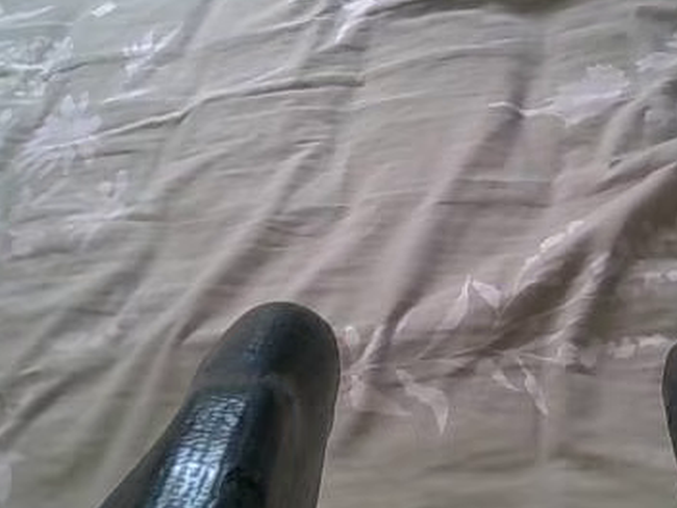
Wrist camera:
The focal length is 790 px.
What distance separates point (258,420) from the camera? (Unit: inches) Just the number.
2.8
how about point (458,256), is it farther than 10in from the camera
yes
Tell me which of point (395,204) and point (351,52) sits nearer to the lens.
point (395,204)
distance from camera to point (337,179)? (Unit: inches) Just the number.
22.8
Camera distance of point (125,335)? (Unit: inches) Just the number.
21.7
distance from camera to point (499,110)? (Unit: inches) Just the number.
22.7
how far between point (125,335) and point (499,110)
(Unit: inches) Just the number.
12.2
